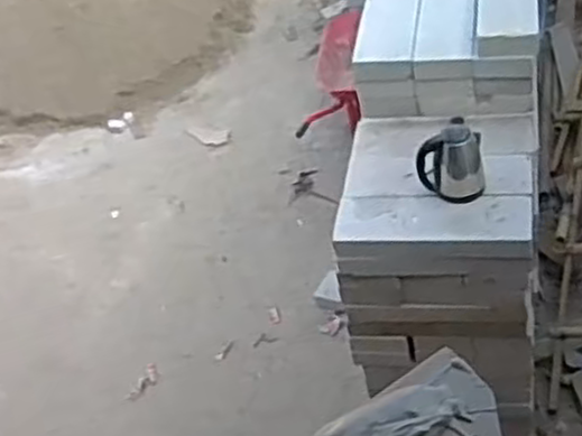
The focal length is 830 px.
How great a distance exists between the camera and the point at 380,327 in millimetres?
2717

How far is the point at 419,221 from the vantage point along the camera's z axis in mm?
2469

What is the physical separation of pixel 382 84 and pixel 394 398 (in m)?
2.27

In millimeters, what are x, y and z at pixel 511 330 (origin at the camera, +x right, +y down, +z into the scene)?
(714, 361, 2587)

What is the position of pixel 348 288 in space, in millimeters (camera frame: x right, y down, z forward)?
(184, 220, 2570)

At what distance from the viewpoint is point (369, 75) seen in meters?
2.74

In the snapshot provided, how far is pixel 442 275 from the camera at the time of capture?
2489 millimetres

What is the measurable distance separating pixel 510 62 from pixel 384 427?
2.23 metres

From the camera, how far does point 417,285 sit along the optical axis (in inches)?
99.37

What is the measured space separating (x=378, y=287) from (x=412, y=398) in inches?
79.76

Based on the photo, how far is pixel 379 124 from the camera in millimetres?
2717

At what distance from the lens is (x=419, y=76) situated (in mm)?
2693

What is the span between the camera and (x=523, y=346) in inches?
104.82

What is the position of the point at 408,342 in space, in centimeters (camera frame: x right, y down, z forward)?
(39.0, 40.9, 268.3)

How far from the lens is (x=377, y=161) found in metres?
2.63
